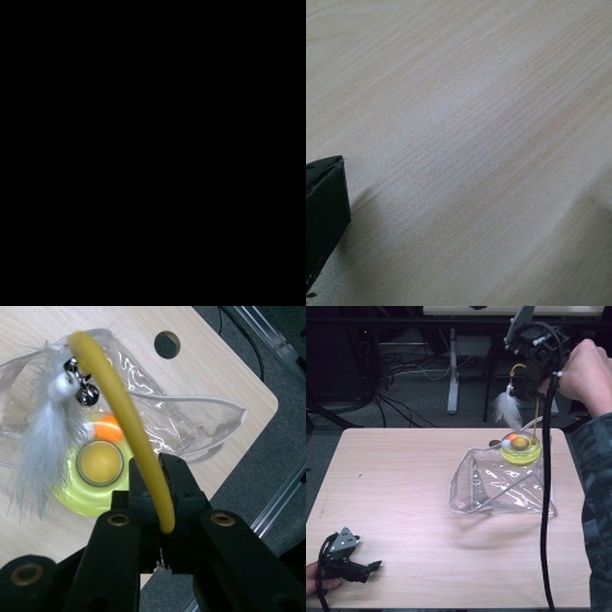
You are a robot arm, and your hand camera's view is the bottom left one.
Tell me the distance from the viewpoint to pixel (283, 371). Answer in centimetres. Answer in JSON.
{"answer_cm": 133.4}
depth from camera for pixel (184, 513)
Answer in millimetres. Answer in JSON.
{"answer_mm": 80}
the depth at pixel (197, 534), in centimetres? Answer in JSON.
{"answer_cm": 7.8}
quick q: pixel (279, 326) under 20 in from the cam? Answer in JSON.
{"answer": false}
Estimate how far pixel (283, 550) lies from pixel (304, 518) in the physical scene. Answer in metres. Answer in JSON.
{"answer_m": 0.186}
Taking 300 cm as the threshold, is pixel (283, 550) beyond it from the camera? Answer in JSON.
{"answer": false}
